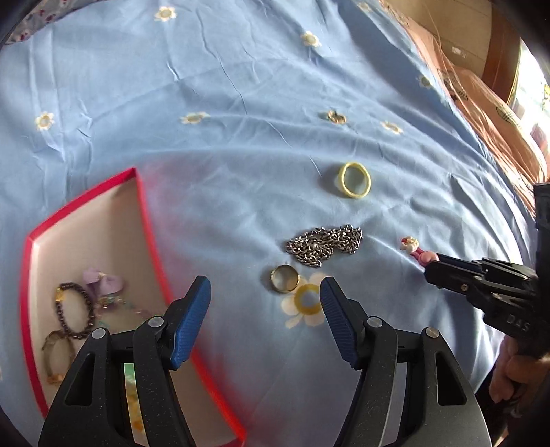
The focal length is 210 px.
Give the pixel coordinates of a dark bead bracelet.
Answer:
(74, 311)

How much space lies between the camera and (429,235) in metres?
0.174

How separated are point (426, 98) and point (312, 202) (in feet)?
1.624

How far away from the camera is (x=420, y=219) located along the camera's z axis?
0.616 feet

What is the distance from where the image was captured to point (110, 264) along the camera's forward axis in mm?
168

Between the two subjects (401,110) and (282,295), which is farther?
(401,110)

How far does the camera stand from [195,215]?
0.201 m

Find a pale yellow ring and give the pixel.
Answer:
(354, 179)

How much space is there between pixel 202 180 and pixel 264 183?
0.068 metres

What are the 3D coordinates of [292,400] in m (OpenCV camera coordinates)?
(0.018, 0.116, 0.106)

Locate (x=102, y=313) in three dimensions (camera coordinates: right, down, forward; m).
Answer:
(-0.147, 0.079, 0.138)

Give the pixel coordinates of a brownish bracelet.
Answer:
[57, 358]

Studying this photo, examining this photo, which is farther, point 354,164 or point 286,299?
point 354,164

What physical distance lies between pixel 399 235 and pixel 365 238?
1.51 inches

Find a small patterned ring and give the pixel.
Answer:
[336,117]

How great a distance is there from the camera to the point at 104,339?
57 mm

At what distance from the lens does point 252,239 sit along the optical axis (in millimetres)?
185

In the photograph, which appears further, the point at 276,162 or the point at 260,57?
the point at 260,57

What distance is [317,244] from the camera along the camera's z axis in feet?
0.595

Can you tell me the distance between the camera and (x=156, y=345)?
0.060 m

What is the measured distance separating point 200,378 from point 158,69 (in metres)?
0.468

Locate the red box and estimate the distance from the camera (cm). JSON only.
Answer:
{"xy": [144, 213], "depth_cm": 19.1}

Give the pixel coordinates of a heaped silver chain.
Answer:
(325, 244)
